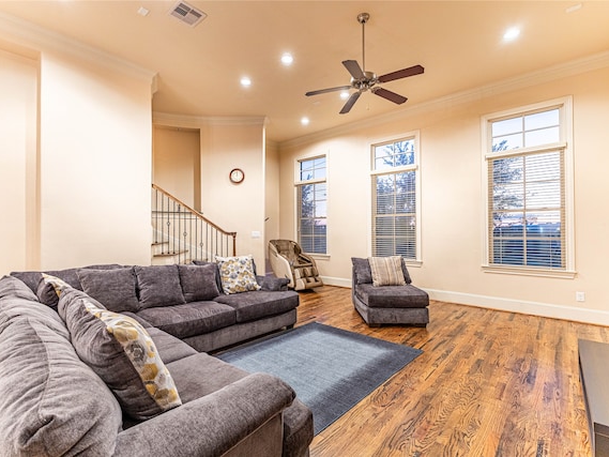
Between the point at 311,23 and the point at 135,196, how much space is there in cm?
300

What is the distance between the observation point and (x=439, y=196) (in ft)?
17.2

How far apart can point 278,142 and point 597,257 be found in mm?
6327

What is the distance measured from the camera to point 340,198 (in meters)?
6.54

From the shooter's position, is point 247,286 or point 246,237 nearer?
point 247,286

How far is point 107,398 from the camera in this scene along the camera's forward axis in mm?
883

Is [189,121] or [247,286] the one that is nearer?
[247,286]

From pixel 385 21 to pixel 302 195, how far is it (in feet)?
14.8

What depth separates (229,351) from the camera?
3020mm

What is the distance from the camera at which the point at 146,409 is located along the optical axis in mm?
1062

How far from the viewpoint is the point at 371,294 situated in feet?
12.6

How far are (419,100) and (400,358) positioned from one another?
4.27 meters

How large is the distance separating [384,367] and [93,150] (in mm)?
4042

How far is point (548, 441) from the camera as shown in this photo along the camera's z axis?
5.99 ft

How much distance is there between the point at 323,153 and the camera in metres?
6.83

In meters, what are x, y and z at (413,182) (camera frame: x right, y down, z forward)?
(2.00, -0.85, 5.58)

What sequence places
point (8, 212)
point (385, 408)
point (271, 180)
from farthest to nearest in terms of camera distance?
1. point (271, 180)
2. point (8, 212)
3. point (385, 408)

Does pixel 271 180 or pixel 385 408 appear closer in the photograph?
pixel 385 408

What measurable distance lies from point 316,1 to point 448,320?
409 centimetres

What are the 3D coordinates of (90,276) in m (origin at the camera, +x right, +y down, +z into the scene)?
(-1.99, 0.45, 2.74)

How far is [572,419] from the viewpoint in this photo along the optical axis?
80.2 inches

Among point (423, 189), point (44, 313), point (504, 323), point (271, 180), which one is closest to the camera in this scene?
point (44, 313)

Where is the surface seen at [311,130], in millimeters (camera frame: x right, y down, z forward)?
(158, -2200, 6728)
